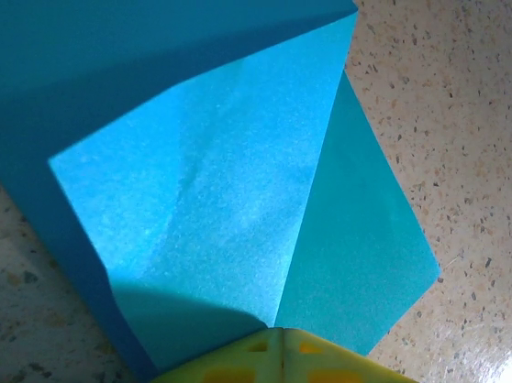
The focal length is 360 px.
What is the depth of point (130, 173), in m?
0.07
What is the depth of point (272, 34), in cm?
9.6
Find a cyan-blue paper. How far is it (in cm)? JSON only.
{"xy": [183, 146], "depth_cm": 7.7}
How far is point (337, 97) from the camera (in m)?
0.11
